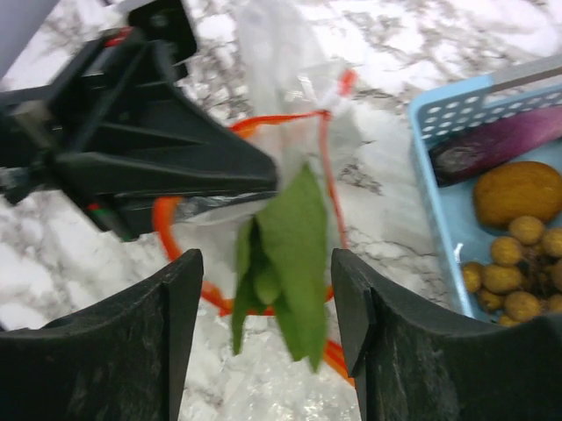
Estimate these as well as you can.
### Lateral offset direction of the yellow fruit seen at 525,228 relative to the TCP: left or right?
Right

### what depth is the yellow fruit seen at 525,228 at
Approx. 25.1 cm

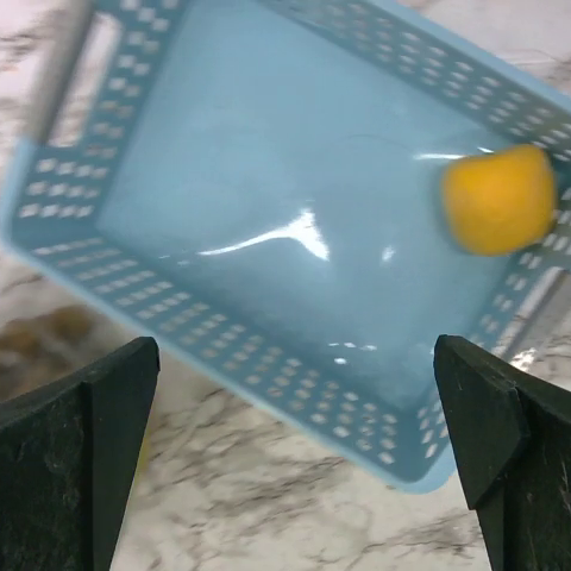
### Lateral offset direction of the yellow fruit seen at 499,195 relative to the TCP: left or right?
Right

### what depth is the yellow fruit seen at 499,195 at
Approx. 24.7 cm

